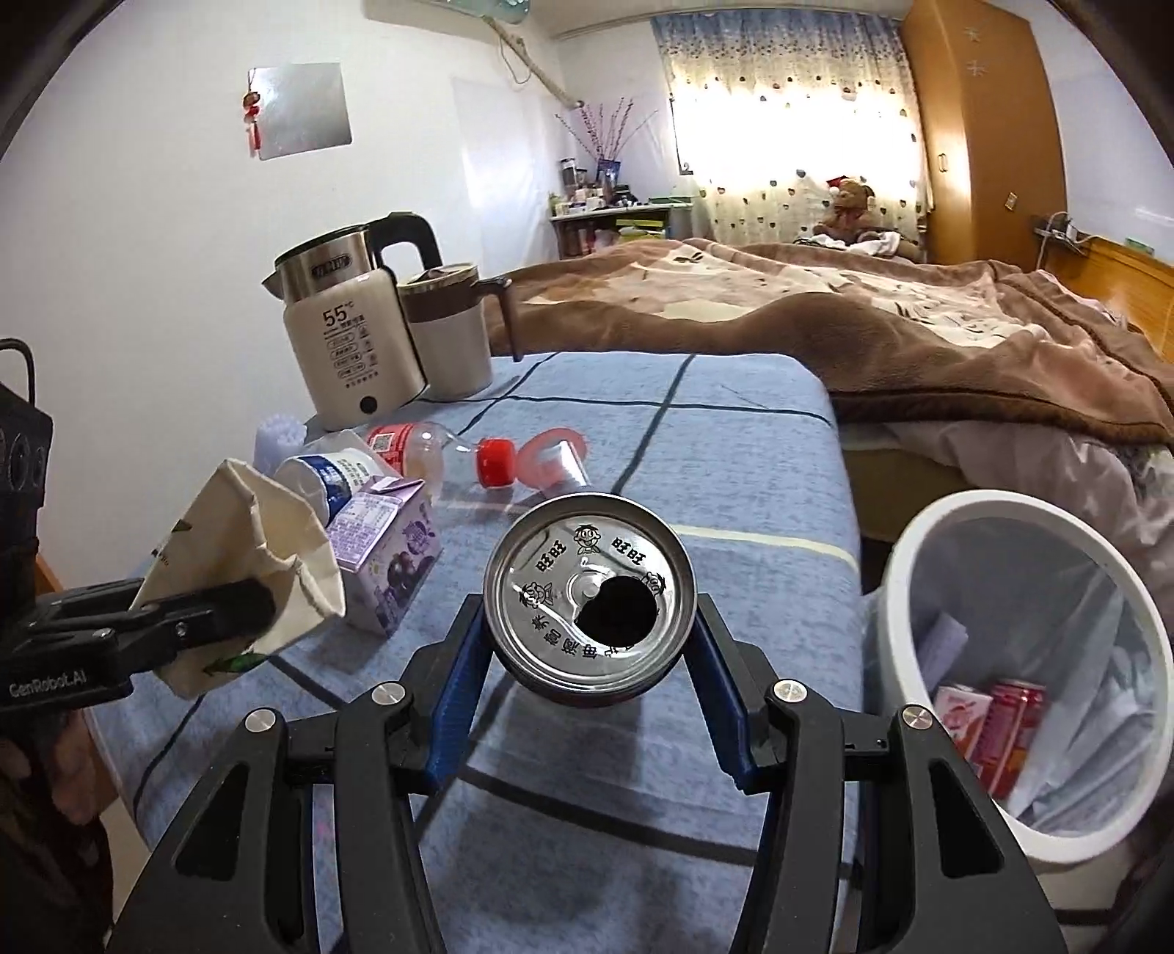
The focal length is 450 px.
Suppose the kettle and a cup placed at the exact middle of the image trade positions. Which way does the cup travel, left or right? left
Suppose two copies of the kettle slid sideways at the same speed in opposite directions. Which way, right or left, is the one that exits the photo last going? right
